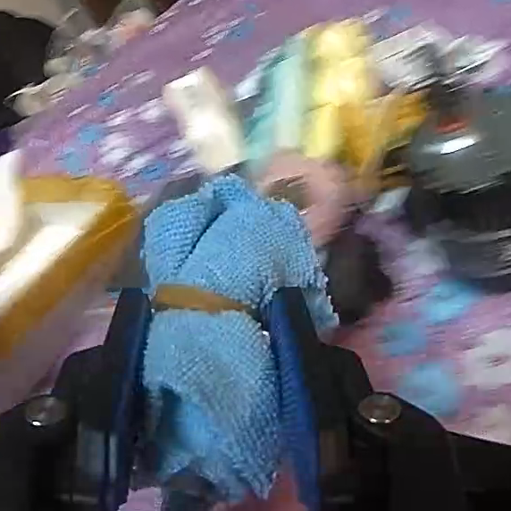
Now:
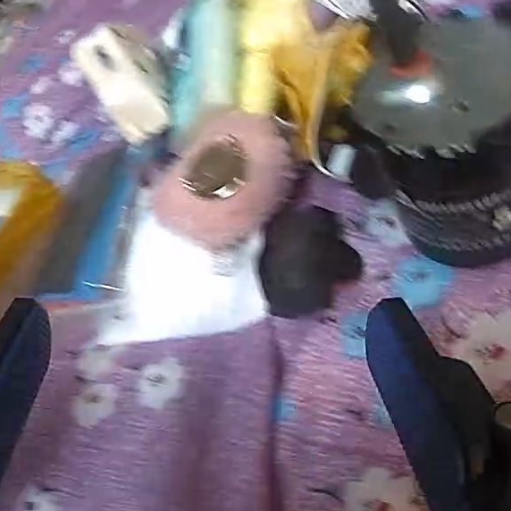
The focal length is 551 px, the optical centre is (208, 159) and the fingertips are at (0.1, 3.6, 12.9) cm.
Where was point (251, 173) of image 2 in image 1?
[314, 205]
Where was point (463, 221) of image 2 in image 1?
[483, 250]
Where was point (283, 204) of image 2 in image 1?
[338, 231]
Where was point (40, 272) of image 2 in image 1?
[114, 275]
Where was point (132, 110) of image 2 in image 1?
[211, 146]
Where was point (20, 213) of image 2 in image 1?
[99, 224]
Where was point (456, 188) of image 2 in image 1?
[481, 226]
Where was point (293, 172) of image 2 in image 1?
[349, 206]
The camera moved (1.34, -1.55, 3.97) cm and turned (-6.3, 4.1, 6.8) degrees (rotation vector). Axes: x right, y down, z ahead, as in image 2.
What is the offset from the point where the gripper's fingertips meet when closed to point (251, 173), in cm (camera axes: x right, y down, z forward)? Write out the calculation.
Same point in image 1: (314, 205)
Lens distortion: small
With the camera's turn undone = (314, 205) rotated by (6.3, -4.1, -6.8) degrees = (275, 134)
Shift in y = 134 - 173 = -39 px
Pixels from centre = 134 - 159 = -25 px
Depth = (focal length * move down - pixels from centre * move ahead) / shift = (551 * (-1.55) - (-25) * 3.97) / (-39) = (-854.05 - (-99.25)) / (-39) = -754.8 / (-39) = 19.4 cm
Right of the camera = (x - centre x) * depth / focal length = (251 - 208) * 19.4 / 551 = 1.5 cm
Down from the camera = (y - centre y) * depth / focal length = (173 - 159) * 19.4 / 551 = 0.5 cm
Offset = (right, down, depth) - fingertips = (1.5, 0.5, 19.4) - (0.1, 3.6, 12.9) = (1.4, -3.1, 6.5) cm
If I closed now, would that point be between the fingertips? no
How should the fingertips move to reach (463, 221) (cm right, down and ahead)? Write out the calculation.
Same point in image 1: (483, 250)
Lens distortion: large, but it has little effect on this depth
With the camera's turn undone = (483, 250) rotated by (6.3, -4.1, -6.8) degrees = (438, 157)
Shift in y = 157 - 221 = -64 px
Pixels from centre = 157 - 159 = -2 px
Depth = (focal length * move down - pixels from centre * move ahead) / shift = (551 * (-1.55) - (-2) * 3.97) / (-64) = (-854.05 - (-7.94)) / (-64) = -846.11 / (-64) = 13.2 cm
Right of the camera ≈ 6.7 cm
Down from the camera ≈ 1.6 cm
Offset = (right, down, depth) - fingertips = (6.7, 1.6, 13.2) - (0.1, 3.6, 12.9) = (6.6, -2.0, 0.3) cm
If I closed now, would that point be between the fingertips? no
